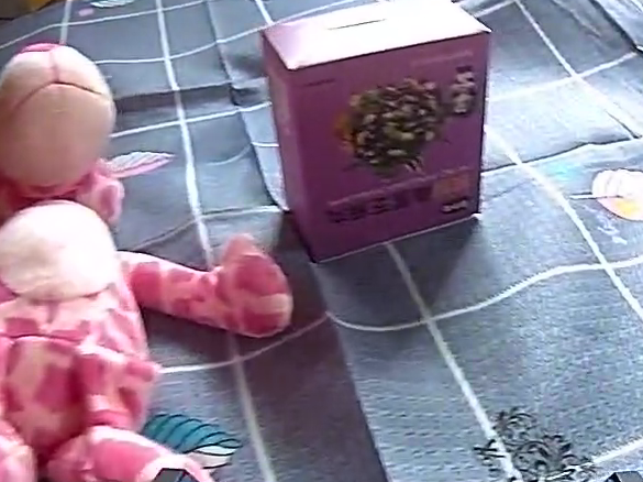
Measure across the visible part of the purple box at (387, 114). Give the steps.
Physical span ≈ 12.5 cm
Edge pixels: (369, 5), (407, 233)
Span in the image = √((407 - 369)² + (233 - 5)²) = 231 px
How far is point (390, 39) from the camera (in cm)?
30.1
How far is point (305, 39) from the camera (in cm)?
30.4
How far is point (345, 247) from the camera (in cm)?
36.5
